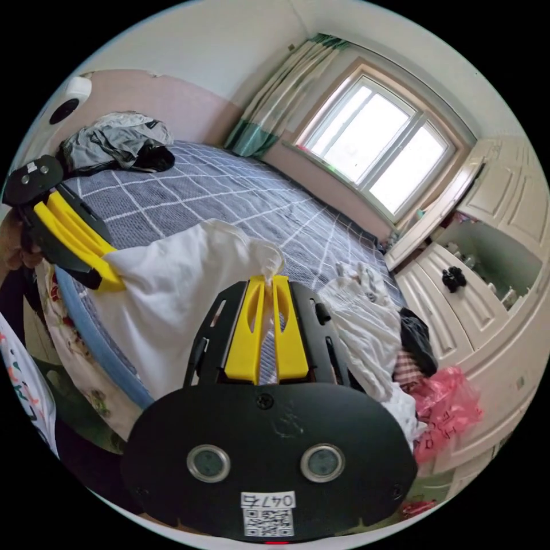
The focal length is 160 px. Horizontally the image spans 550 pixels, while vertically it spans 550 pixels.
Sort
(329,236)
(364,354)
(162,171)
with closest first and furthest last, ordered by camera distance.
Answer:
(364,354) → (162,171) → (329,236)

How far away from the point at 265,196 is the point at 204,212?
46.7 centimetres

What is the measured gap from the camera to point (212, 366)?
59 mm

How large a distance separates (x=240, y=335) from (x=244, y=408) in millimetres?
36

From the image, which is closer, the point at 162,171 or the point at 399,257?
the point at 162,171

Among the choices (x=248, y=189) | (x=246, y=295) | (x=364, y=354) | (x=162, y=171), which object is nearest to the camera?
(x=246, y=295)

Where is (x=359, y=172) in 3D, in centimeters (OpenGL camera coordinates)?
(93.0, 118.6, -143.3)

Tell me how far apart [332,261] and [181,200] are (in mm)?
645

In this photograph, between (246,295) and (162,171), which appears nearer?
(246,295)

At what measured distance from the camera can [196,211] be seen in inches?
16.94

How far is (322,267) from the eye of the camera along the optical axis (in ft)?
2.01

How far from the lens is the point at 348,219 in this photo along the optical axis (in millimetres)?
1516

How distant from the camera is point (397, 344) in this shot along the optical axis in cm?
33.5

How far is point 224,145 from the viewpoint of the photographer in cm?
125.1

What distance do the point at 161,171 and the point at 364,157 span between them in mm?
1919

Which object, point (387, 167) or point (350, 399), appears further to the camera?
point (387, 167)

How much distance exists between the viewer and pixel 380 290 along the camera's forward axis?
0.56 m

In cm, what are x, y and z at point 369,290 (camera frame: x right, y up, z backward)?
(33.3, -4.3, -51.7)

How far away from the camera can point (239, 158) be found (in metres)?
1.21

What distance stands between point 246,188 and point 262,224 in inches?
12.74

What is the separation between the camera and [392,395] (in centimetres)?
24.0

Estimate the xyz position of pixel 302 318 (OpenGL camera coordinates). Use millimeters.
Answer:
(13, -21, -82)

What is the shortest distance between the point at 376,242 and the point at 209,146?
6.141 ft
